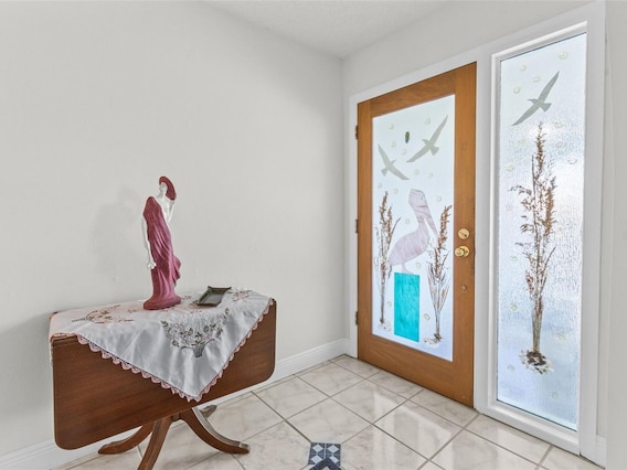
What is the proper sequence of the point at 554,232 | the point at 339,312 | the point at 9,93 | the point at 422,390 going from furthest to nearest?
the point at 339,312
the point at 422,390
the point at 554,232
the point at 9,93

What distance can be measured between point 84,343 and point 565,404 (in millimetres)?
2253

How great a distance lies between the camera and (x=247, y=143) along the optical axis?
2.18m

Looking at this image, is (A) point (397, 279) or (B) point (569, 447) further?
(A) point (397, 279)

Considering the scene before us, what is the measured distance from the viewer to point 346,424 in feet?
6.12

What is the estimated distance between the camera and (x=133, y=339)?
1.34 m

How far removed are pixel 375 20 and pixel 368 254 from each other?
64.9 inches

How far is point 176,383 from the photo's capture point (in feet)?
4.62

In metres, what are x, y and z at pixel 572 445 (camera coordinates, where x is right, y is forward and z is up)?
(1.27, 1.63, -1.03)

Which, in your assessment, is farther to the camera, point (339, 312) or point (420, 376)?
point (339, 312)

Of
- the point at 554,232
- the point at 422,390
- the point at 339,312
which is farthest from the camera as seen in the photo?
the point at 339,312

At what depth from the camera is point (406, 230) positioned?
2.37 meters

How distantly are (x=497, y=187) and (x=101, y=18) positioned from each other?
7.54 feet

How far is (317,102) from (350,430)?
89.0 inches

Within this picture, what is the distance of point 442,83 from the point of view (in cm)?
209

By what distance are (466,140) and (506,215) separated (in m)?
0.51

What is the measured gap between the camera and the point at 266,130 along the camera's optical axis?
228 cm

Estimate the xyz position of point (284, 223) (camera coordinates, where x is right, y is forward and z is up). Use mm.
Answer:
(-216, 2403, 85)

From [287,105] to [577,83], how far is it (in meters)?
1.68

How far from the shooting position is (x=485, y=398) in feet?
6.36

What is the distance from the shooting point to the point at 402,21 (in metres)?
2.22

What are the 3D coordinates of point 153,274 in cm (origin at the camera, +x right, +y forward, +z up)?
(-77, 156, -19)

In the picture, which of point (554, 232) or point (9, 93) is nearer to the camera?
point (9, 93)
